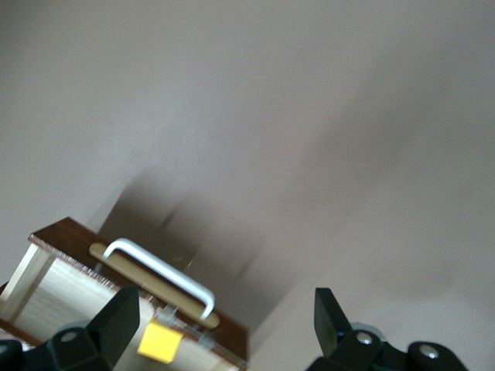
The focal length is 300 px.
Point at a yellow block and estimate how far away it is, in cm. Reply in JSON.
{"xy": [160, 342], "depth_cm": 41.1}
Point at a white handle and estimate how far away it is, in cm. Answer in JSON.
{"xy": [126, 245], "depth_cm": 40.3}
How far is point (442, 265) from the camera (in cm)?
55.3
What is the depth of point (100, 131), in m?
0.519
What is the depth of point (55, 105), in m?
0.511
